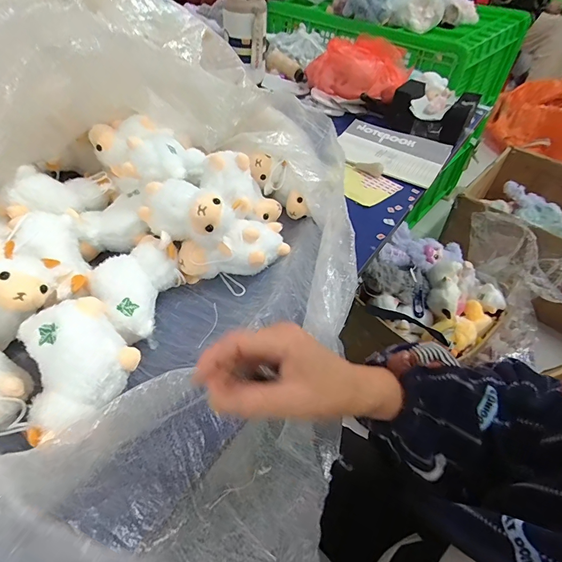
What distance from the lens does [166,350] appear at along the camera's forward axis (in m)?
0.371

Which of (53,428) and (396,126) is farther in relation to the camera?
(396,126)

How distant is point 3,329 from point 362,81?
0.779 m

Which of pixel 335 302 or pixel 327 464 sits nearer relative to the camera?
pixel 327 464

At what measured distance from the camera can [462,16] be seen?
40.04 inches

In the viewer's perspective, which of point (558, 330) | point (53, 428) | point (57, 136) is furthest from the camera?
point (558, 330)

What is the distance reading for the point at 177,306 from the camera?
0.414 metres

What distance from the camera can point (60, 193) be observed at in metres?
0.433

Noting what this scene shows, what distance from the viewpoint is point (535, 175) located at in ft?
4.196

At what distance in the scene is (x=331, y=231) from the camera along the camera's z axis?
432 mm

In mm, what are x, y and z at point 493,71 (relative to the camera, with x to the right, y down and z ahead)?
(664, -655, 1143)

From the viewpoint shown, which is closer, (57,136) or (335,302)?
(335,302)

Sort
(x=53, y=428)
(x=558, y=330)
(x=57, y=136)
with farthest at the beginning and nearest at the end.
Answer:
(x=558, y=330) → (x=57, y=136) → (x=53, y=428)

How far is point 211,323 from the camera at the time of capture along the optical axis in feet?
1.310

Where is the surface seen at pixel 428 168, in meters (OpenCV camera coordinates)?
(0.264, -0.201, 0.655)

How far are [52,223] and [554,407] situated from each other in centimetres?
49.3

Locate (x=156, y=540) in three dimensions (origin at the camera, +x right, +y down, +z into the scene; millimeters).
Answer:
(-91, 189, 266)

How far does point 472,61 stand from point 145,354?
1069 millimetres

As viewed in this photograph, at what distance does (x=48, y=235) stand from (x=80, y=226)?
4.4cm

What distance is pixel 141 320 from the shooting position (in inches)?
14.01

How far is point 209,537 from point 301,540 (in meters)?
0.072

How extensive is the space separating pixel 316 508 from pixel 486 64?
126.8cm

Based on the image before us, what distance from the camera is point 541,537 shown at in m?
0.220
